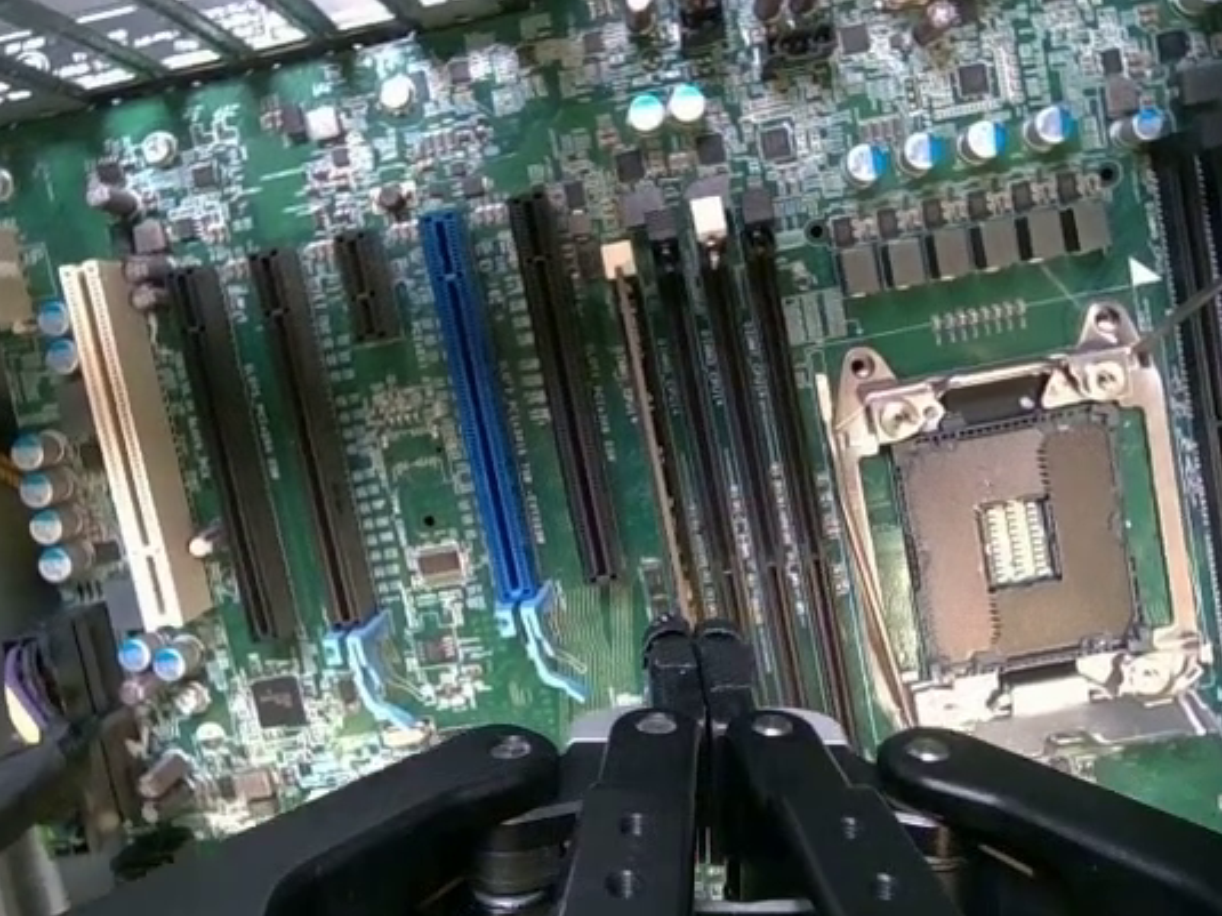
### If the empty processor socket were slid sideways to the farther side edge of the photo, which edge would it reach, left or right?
Left

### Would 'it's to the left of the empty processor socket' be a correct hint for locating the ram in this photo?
Yes

